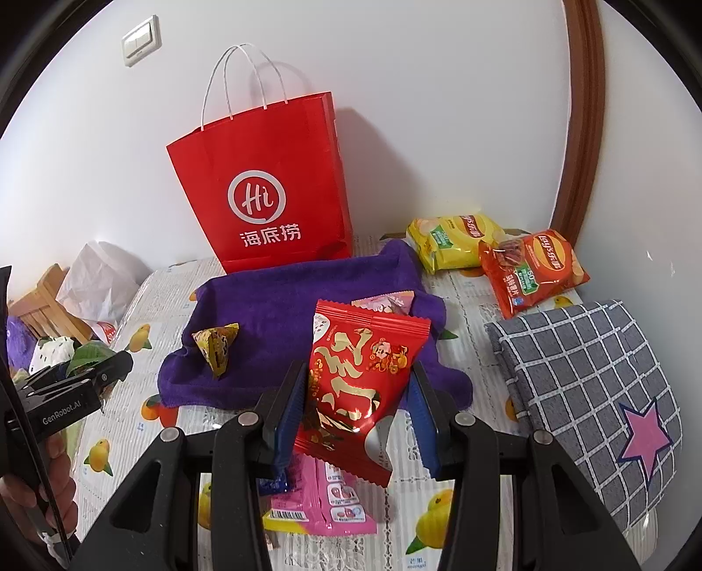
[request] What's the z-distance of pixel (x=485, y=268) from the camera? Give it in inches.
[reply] about 14.6 inches
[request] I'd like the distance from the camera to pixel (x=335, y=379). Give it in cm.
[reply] about 10.5 centimeters
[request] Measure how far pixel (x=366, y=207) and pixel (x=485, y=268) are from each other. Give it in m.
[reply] about 0.237 meters
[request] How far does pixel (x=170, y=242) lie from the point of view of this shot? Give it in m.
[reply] about 0.502 meters
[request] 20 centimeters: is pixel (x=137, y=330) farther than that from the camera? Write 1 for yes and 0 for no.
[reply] 1
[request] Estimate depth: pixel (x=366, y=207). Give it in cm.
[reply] about 47.7 centimeters
